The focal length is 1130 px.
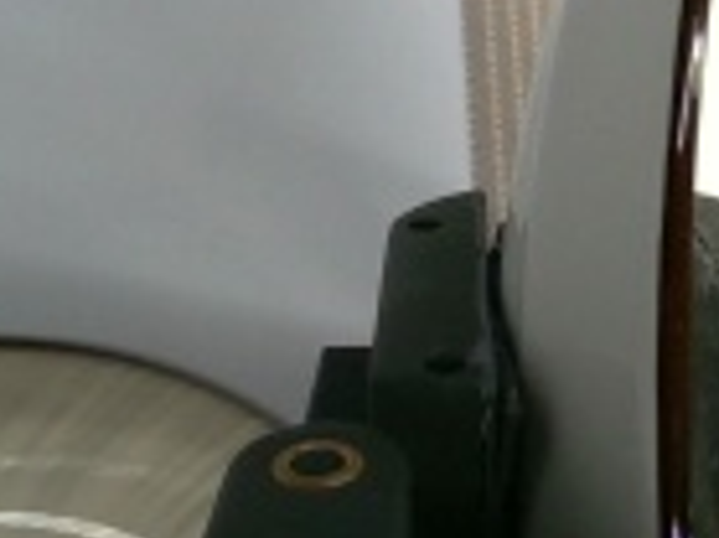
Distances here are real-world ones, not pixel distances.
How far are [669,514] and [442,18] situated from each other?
0.24 m

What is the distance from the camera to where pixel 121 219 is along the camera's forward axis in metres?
0.20

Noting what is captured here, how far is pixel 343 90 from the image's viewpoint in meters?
0.26

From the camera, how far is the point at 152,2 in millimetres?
219

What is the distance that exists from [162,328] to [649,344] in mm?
145

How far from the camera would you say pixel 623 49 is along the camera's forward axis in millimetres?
82

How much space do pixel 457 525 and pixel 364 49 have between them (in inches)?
7.99

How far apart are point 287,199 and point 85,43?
0.174 feet

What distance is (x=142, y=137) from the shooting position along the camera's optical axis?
21.1 centimetres

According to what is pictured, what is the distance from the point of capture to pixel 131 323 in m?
0.20

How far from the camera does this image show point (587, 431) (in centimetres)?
7.6

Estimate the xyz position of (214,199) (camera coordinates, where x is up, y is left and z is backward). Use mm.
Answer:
(14, 27, -222)

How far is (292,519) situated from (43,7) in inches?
6.12

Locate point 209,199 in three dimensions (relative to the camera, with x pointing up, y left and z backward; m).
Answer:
(0.014, 0.028, -0.220)

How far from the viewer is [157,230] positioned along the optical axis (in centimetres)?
21.0

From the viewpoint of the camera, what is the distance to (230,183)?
0.741 feet

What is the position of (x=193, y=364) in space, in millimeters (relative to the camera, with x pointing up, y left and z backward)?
(-17, 29, -210)
